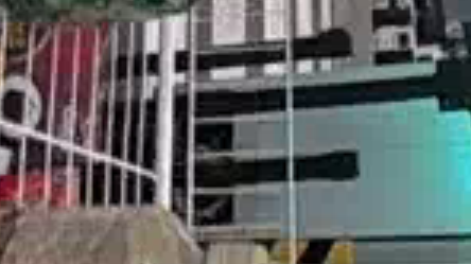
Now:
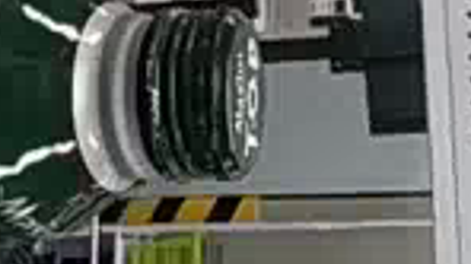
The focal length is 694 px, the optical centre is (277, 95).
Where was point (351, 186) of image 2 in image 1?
[447, 227]
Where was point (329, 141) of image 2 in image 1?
[422, 181]
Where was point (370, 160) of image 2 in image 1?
out of view
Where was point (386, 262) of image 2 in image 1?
out of view
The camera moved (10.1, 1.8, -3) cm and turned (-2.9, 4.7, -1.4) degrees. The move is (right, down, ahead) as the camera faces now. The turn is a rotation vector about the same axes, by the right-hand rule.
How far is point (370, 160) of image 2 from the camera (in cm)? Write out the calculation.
Same point in image 1: out of view, so can't triangulate
Depth ≈ 217.5 cm
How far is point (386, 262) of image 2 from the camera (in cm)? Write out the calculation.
Same point in image 1: out of view, so can't triangulate
Depth ≈ 205.3 cm
